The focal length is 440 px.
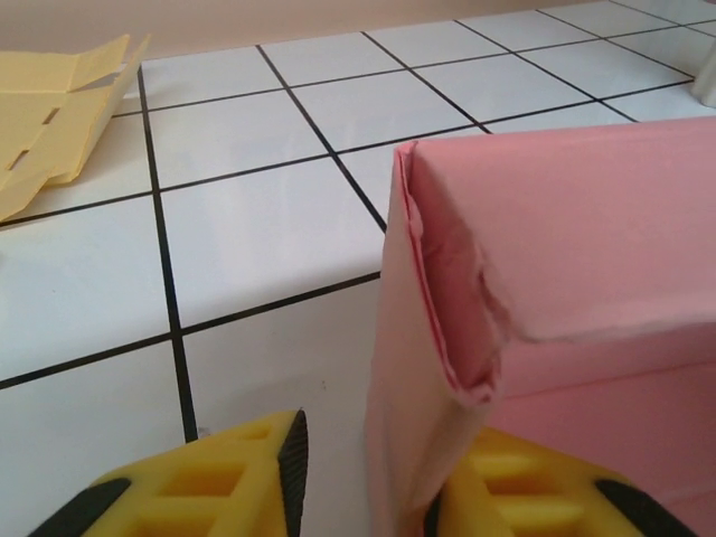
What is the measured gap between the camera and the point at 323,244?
0.669 ft

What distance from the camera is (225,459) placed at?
0.230 ft

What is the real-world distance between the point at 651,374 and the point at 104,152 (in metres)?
0.29

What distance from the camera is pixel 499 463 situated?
2.75 inches

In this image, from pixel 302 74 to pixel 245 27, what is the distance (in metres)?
0.12

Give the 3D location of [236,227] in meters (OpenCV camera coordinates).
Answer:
(-0.057, -0.021, 0.212)

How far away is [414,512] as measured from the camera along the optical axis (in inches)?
2.87

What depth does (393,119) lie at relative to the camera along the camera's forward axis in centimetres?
29.1

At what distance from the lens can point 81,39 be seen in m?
0.37

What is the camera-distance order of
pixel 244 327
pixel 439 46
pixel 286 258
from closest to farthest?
pixel 244 327 → pixel 286 258 → pixel 439 46

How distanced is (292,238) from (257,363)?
0.222 feet

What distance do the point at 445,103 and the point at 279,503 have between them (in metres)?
0.29

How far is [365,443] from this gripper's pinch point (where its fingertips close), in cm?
4.8

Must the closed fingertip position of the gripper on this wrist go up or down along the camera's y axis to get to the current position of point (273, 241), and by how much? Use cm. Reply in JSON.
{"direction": "up", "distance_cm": 4.8}

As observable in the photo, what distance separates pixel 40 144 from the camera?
255mm

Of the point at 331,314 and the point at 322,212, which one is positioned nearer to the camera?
the point at 331,314

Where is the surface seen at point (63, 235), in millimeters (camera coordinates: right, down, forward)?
(-139, -17, 208)

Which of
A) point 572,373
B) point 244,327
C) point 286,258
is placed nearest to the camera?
point 572,373

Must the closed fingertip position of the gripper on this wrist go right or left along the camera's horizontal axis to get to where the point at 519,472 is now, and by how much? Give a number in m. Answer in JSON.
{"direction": "right", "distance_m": 0.025}

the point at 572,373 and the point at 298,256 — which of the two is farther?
the point at 298,256

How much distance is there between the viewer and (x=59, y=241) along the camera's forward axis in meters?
0.20

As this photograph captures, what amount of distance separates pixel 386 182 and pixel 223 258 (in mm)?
96

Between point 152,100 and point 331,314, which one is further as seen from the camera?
point 152,100

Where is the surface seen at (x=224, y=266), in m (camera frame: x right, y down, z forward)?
(-0.058, -0.002, 0.194)

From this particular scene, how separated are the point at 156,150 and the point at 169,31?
193 millimetres

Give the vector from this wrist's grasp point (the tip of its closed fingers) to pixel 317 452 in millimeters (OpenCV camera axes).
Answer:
(-13, 22, 42)

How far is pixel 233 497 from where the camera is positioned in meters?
0.06
